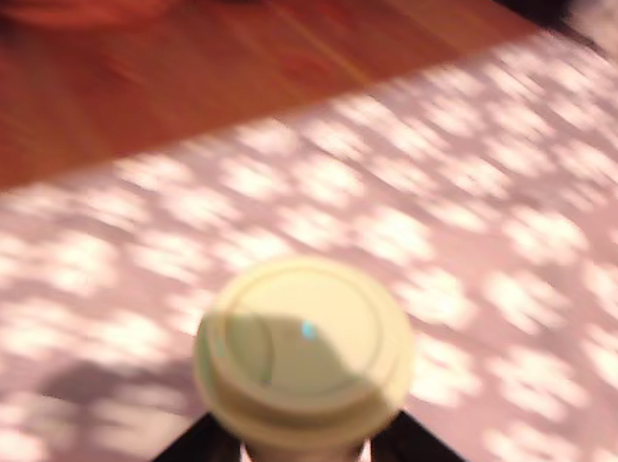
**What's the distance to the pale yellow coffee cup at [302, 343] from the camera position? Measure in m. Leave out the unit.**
0.100

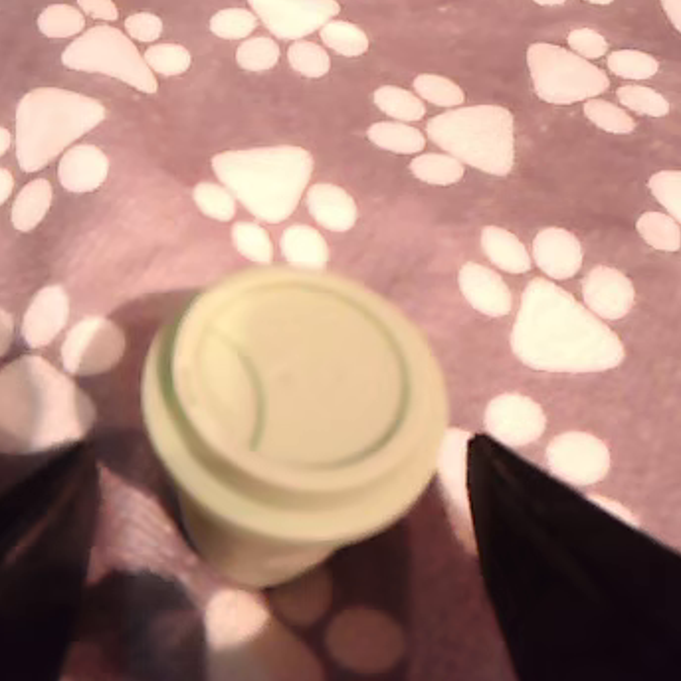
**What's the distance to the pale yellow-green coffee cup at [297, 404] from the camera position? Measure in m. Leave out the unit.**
0.101

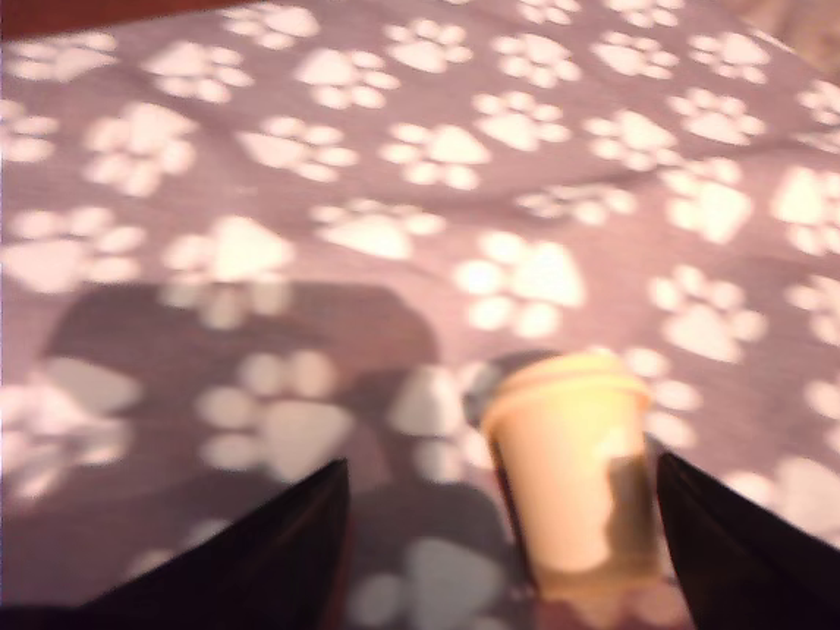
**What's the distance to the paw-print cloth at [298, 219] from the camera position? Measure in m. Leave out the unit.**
0.181

